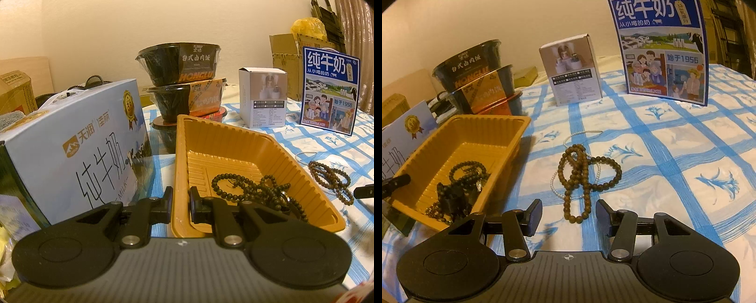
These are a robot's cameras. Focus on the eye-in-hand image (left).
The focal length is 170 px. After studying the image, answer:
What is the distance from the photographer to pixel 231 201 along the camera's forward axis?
0.237 meters

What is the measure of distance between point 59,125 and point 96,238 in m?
0.085

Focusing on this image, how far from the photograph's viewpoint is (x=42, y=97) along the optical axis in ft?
2.852

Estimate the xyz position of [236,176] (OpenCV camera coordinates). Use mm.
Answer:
(98, 52, 296)

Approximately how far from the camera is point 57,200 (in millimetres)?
88

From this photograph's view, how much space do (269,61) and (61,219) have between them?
1.613 meters

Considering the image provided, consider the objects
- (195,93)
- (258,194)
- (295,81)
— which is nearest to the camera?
(258,194)

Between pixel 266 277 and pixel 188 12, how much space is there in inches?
55.35

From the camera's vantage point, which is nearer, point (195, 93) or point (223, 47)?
point (195, 93)

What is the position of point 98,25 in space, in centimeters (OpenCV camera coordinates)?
(-60.4, -89.4, 93.2)

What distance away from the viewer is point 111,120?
189 mm

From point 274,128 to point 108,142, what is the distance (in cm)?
51.8

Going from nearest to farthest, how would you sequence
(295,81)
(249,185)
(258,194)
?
1. (258,194)
2. (249,185)
3. (295,81)

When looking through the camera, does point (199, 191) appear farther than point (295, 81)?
No

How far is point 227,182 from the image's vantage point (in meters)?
0.287

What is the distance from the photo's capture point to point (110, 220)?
72 mm

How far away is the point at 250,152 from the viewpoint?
1.194ft

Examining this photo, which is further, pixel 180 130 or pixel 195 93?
pixel 195 93

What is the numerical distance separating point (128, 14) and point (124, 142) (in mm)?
1228

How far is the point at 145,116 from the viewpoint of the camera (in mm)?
733

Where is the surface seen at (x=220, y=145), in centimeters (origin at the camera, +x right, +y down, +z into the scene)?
(8.2, -0.4, 36.0)

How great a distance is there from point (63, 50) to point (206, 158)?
4.516ft

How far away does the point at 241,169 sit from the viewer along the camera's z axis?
1.102 ft
